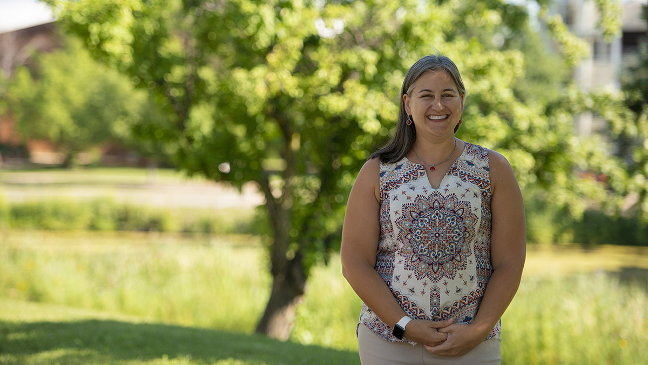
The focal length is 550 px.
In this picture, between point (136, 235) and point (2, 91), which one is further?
point (2, 91)

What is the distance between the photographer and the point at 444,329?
1.90 meters

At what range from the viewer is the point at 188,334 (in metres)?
5.98

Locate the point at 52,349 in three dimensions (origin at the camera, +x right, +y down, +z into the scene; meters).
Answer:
(-2.45, 1.50, 4.97)

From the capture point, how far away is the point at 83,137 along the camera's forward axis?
39656 mm

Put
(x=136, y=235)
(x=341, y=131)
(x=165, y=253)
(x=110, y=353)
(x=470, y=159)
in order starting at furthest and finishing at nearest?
(x=136, y=235) > (x=165, y=253) > (x=341, y=131) > (x=110, y=353) > (x=470, y=159)

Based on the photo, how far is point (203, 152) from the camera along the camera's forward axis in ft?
22.5

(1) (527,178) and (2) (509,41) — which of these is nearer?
(1) (527,178)

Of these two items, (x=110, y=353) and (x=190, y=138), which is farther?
(x=190, y=138)

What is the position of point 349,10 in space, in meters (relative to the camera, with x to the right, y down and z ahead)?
(0.29, -2.01, 6.45)

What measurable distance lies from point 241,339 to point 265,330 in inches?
67.3

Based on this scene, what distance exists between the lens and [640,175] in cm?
690

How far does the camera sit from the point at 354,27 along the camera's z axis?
285 inches

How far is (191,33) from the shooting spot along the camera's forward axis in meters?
7.55

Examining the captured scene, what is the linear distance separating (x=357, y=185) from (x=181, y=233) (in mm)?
18032

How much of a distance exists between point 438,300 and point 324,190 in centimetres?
546

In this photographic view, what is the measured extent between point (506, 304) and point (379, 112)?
174 inches

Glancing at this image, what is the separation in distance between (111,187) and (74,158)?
46.8 feet

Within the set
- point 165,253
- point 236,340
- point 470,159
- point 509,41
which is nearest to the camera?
point 470,159

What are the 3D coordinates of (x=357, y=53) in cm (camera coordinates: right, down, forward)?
(39, -152, 652)

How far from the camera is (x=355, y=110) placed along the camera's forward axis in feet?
20.0

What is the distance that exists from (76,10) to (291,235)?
3.78m

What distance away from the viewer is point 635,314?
750cm
